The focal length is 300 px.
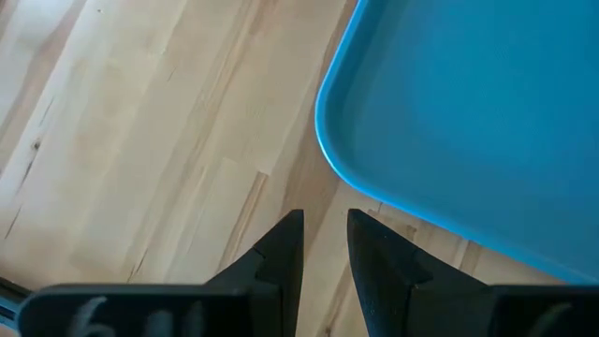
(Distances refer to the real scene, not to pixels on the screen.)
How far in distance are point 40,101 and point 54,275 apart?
0.157m

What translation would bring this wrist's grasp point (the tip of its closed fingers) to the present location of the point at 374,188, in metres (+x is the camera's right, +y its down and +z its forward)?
(0.051, -0.005, 0.143)

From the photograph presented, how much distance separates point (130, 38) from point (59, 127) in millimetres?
103

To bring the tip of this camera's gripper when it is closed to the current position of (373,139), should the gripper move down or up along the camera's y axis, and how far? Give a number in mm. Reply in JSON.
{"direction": "up", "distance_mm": 47}

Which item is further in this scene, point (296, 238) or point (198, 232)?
point (198, 232)

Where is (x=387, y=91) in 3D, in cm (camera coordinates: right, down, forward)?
(7.5, -6.9, 26.3)

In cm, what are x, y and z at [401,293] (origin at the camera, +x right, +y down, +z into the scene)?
(2.1, 2.5, 6.2)

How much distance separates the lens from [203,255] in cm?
26.0

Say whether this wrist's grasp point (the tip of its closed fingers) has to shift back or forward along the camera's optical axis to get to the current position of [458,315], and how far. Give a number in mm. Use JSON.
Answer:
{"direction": "back", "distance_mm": 65}

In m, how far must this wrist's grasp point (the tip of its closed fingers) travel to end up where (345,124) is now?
0.162

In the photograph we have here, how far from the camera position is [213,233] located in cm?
26.1

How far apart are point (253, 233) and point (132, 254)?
0.352ft

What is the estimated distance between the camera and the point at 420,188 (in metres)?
0.257

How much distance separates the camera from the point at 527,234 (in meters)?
0.252

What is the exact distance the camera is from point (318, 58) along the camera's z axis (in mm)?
269

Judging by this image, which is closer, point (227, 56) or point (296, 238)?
point (296, 238)

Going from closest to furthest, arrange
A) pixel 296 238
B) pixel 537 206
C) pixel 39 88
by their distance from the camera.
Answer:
pixel 296 238 < pixel 537 206 < pixel 39 88

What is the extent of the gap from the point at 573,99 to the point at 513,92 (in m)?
0.051

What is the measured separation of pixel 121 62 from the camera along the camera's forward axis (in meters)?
0.273

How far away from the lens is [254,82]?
0.883 ft

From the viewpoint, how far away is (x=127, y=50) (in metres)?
0.274

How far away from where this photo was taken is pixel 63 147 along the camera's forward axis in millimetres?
270

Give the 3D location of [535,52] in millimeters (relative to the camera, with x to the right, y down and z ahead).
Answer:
(205, -103, 262)

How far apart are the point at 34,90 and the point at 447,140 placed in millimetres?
373

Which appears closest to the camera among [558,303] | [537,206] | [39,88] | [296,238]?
[558,303]

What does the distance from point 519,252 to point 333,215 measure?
156mm
